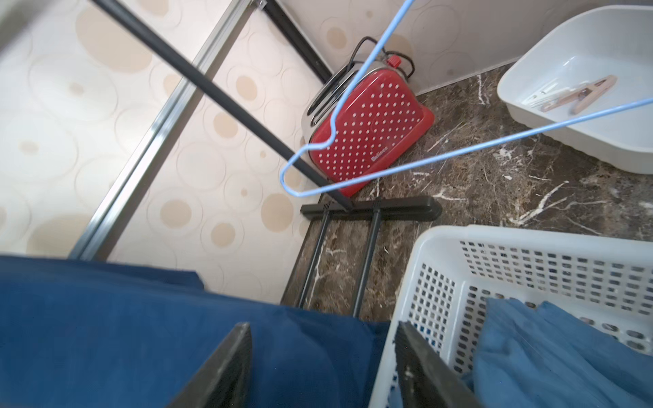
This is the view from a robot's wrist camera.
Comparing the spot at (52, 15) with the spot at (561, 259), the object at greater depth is the spot at (52, 15).
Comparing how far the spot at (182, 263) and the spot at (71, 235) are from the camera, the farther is the spot at (182, 263).
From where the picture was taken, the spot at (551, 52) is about 37.5 centimetres away.
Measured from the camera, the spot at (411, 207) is 43.4 centimetres away.
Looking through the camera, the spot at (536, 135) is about 37.3 centimetres away.
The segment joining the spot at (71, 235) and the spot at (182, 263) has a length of 18.1 centimetres.
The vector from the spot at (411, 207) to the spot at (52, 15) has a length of 67.7 centimetres.
